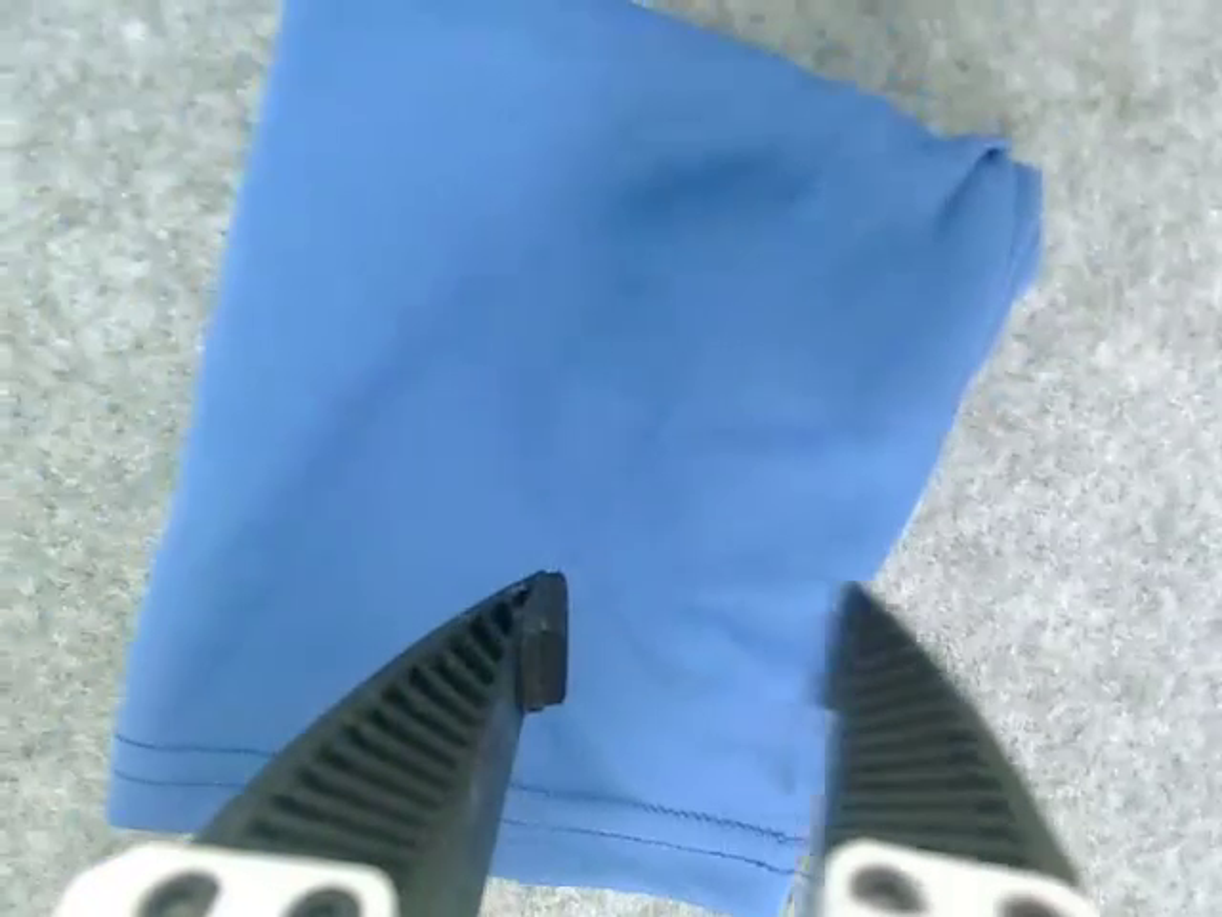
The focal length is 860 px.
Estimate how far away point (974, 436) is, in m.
0.203
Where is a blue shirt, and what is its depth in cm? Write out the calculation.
Location: (594, 365)
Edges: (201, 373), (898, 537)
Size in the image = sqrt((898 - 201)^2 + (537 - 373)^2) = 716 px
Actual size ≈ 14.6 cm
Distance = focal length * actual size / size in the image = 860 * 14.6 / 716 = 17.5 cm
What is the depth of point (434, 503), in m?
0.176
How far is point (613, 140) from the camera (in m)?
0.168
